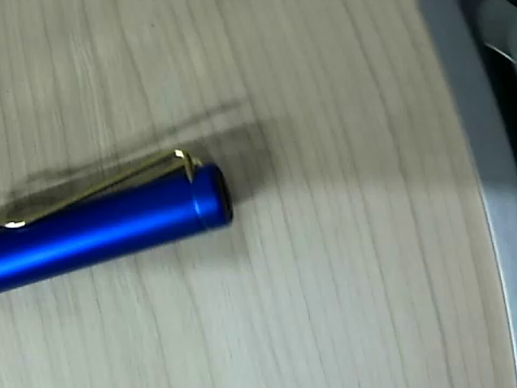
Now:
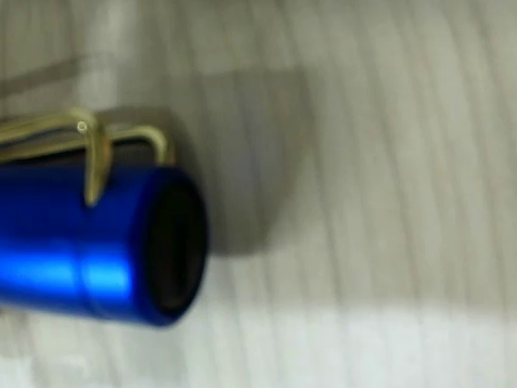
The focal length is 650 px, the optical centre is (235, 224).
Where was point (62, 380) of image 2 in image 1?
[168, 294]
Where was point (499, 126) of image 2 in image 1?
[338, 175]
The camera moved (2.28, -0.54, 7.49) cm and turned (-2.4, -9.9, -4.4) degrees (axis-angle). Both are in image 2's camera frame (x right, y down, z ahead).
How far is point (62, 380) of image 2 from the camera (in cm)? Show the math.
Same point in image 1: (168, 294)
Lens distortion: too large to triangulate
Depth by eye: about 5.2 cm
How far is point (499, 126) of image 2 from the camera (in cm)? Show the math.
Same point in image 1: (338, 175)
Lens distortion: too large to triangulate
Depth by eye: about 3.9 cm
